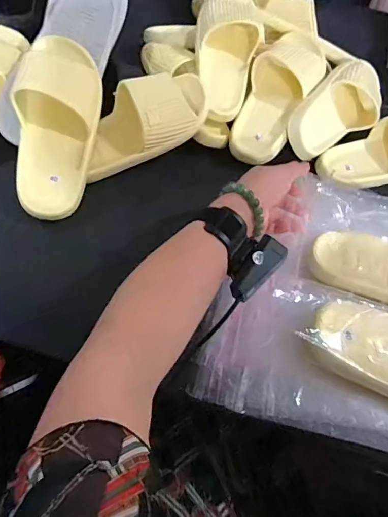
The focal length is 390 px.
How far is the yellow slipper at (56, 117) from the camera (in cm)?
54.3
